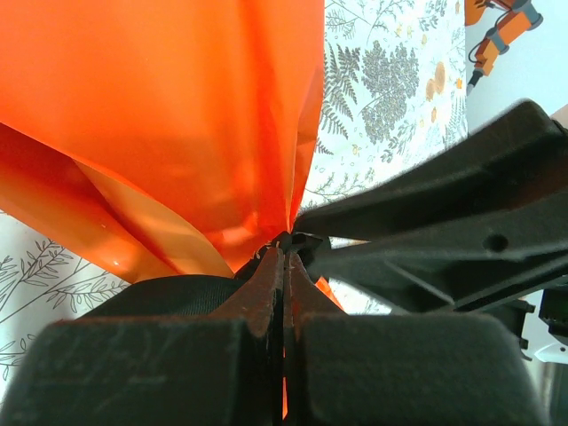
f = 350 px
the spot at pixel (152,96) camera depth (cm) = 17.1
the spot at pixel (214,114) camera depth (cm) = 19.3
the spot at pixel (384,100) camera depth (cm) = 39.0
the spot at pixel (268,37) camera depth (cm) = 18.9
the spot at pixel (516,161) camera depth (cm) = 15.1
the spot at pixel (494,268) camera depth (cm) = 15.4
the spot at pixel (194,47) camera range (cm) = 17.8
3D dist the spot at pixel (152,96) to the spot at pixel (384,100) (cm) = 29.3
